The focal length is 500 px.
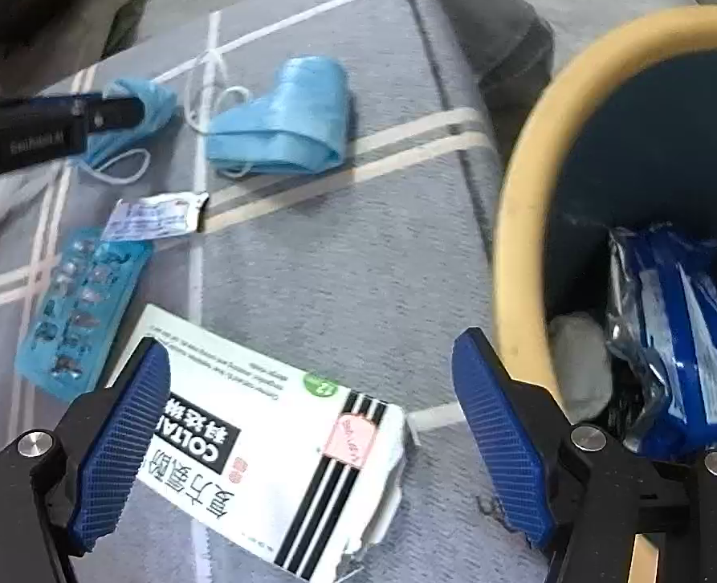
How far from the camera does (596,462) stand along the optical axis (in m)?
0.074

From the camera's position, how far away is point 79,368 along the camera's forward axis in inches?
8.64

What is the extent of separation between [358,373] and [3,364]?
0.224 meters

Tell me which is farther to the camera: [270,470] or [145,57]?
[145,57]

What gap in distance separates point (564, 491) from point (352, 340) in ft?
0.424

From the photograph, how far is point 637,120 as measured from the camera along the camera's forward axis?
20.0cm

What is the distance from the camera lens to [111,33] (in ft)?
2.497

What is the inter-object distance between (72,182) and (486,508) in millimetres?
304

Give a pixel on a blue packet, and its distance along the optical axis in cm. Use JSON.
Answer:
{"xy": [670, 330], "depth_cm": 29.0}

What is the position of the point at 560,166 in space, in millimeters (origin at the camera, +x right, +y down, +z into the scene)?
(75, -43, 168)

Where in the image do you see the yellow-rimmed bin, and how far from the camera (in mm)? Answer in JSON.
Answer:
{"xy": [578, 121], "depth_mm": 171}

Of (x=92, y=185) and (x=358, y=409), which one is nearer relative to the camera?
(x=358, y=409)

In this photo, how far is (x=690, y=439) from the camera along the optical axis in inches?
9.99

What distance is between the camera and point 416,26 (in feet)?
0.796

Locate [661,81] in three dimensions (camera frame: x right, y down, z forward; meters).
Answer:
(0.145, -0.090, 0.184)

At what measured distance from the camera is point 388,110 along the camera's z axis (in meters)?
0.229

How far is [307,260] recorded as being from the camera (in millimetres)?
215

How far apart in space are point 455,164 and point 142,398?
0.163 metres

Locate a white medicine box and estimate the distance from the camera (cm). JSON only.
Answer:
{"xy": [269, 446], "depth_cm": 17.0}

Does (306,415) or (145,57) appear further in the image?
(145,57)
